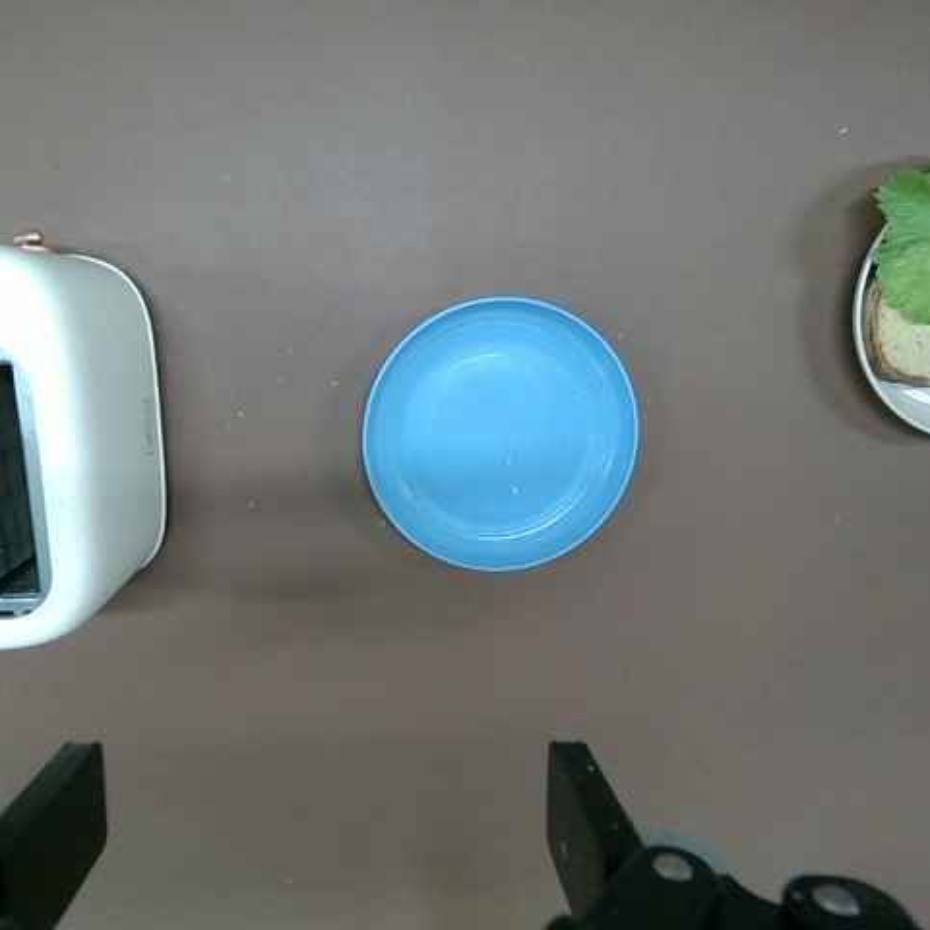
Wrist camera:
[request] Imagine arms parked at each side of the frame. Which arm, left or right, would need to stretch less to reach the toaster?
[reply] left
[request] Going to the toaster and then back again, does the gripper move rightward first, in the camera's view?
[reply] no
